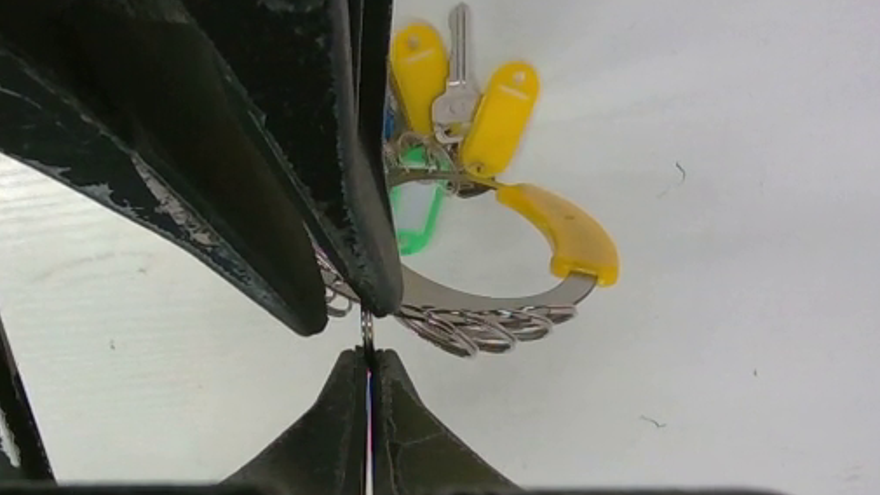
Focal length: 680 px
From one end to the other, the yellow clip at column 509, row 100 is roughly 48 mm.
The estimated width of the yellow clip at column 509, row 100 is 20 mm.
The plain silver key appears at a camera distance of 275 mm.
